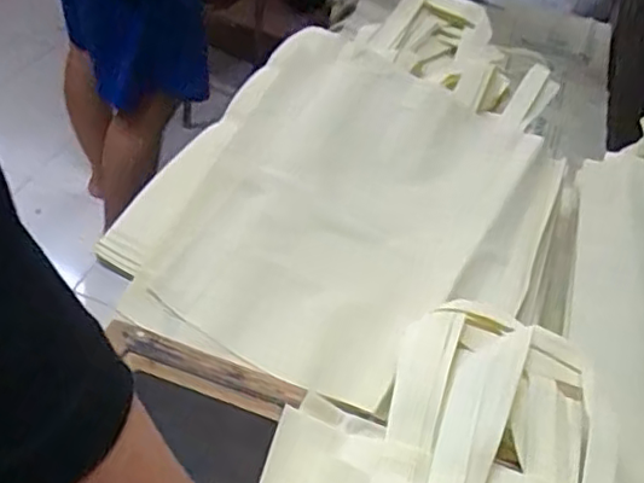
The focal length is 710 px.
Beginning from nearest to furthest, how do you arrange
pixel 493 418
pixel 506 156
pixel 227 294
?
pixel 493 418
pixel 227 294
pixel 506 156

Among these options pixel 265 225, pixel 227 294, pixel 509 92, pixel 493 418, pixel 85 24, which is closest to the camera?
pixel 493 418

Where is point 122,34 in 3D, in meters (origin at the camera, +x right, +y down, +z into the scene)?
(-0.417, -0.433, 1.539)

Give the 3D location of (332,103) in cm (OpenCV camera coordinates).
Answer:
(1.3, -15.4, 80.6)

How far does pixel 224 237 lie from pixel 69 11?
106.2cm

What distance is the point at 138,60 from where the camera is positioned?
1.57 m

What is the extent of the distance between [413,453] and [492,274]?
241mm

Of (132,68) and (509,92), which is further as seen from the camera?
(132,68)

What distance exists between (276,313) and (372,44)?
0.37 meters

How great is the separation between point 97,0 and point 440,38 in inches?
34.14

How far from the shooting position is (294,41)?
84.8 cm

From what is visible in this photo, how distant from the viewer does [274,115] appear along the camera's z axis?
2.570 ft

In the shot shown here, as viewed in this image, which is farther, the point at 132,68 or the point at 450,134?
the point at 132,68

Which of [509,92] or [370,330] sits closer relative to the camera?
[370,330]

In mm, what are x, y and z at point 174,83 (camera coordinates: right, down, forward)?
(-321, -344, 1596)

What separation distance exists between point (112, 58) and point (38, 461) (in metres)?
1.42

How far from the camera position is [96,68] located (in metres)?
1.56

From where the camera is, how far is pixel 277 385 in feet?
1.78

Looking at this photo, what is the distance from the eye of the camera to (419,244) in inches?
27.98

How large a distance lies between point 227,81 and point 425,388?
2053mm

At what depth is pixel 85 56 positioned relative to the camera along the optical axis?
1.55 meters

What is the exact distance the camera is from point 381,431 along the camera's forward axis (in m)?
0.51

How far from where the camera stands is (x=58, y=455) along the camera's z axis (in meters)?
0.26
